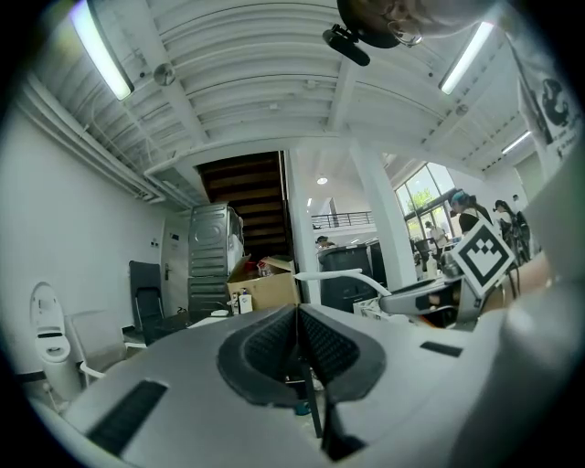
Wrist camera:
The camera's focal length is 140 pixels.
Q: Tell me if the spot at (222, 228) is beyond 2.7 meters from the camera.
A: No.
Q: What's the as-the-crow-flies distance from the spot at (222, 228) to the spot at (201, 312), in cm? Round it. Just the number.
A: 88
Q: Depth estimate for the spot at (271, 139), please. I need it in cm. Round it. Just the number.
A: 146
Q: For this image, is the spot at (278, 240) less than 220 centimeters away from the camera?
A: No.
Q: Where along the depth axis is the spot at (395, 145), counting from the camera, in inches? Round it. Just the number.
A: 60
